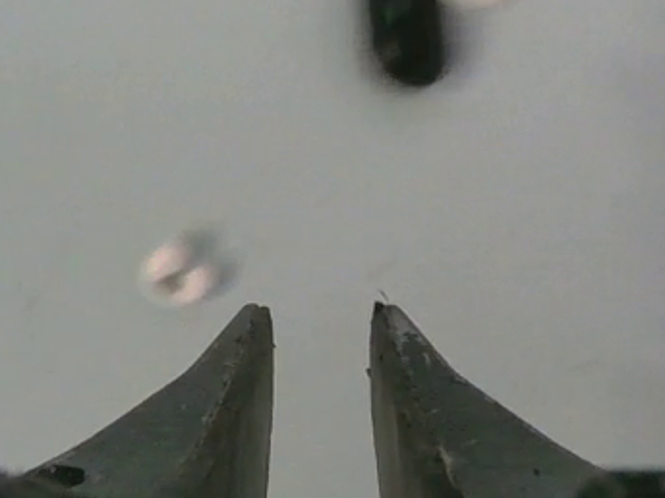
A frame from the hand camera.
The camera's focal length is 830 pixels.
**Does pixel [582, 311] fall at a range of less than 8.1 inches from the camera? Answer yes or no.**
no

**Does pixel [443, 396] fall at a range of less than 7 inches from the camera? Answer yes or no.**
yes

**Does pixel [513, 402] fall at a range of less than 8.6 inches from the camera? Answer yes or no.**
no

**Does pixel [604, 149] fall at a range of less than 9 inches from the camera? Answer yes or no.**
no

